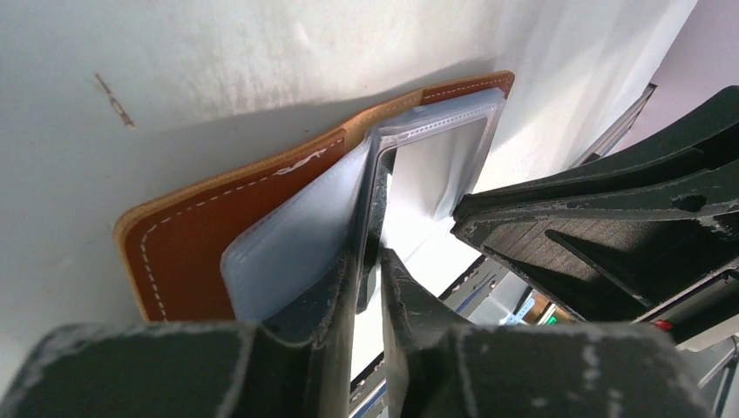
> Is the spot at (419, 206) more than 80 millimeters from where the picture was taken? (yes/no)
yes
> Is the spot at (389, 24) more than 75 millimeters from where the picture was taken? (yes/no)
yes
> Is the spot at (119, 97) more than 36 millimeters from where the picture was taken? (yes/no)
yes
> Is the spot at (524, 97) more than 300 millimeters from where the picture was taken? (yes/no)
no
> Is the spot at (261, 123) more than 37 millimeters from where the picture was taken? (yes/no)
yes
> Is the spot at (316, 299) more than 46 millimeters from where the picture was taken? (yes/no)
yes
